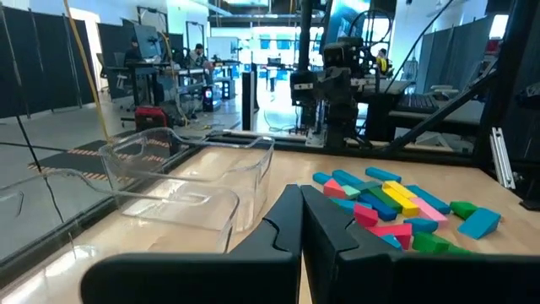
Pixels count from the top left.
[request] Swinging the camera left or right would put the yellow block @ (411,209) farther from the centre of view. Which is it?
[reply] left
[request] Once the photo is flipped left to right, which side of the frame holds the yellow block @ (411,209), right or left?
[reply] left
